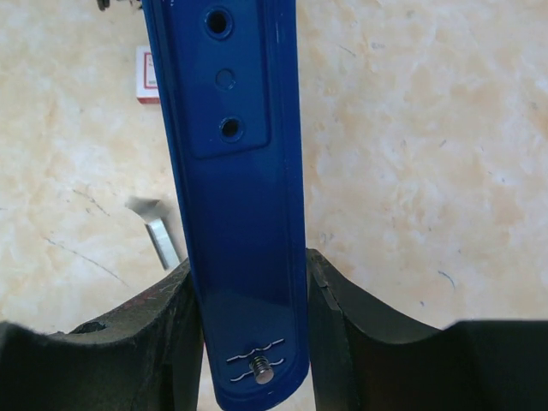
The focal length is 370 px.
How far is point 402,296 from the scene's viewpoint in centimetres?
27.8

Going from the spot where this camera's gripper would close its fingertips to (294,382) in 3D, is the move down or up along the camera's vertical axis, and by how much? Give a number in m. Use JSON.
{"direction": "down", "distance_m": 0.044}

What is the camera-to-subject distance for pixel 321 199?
278mm

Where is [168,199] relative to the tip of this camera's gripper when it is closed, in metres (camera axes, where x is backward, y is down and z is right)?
(-0.121, -0.026, -0.072)

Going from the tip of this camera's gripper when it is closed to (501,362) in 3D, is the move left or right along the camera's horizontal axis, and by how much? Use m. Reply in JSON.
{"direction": "right", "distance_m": 0.027}

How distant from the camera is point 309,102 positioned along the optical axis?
282 mm

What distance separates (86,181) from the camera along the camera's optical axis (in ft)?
0.874

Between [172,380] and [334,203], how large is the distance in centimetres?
21.0

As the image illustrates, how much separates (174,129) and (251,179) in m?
0.024

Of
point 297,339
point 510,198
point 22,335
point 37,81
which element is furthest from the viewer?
point 510,198

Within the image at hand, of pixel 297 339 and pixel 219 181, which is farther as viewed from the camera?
pixel 297 339

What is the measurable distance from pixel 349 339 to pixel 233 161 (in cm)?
5.2

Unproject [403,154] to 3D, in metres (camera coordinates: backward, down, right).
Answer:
(-0.285, -0.039, 0.099)

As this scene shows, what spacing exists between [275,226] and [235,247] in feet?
0.043

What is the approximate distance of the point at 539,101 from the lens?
0.971 ft

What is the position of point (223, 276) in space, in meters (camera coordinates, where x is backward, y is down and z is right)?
(-0.111, 0.021, -0.015)

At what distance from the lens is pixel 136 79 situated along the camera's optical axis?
0.263 metres

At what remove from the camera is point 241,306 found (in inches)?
4.64

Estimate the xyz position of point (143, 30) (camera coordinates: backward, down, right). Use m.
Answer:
(-0.276, -0.132, -0.098)

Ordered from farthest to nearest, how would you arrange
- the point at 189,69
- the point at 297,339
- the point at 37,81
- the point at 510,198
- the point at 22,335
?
1. the point at 510,198
2. the point at 37,81
3. the point at 297,339
4. the point at 189,69
5. the point at 22,335

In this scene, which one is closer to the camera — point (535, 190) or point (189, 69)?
point (189, 69)

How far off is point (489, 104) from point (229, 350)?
0.281m

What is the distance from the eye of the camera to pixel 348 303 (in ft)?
0.298

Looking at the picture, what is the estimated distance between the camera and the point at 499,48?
0.972 feet

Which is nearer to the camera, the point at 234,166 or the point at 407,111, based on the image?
the point at 234,166

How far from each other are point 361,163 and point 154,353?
236 millimetres

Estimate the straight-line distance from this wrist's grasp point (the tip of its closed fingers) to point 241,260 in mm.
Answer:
38
